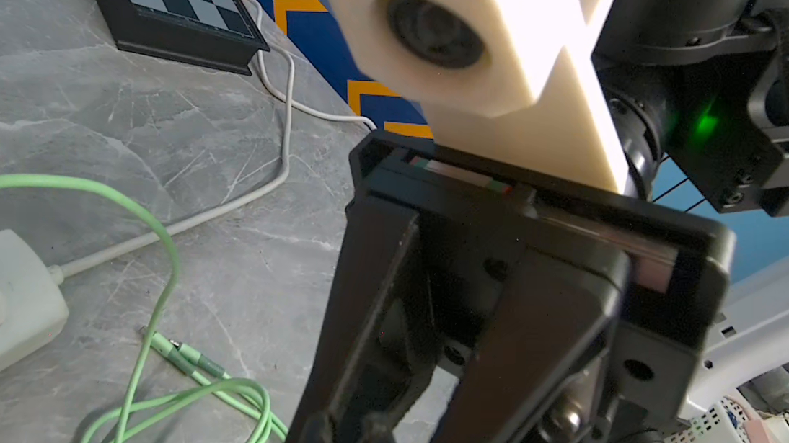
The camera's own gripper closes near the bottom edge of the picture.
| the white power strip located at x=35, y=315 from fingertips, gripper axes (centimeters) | left: 14, down: 7, forward: 10 |
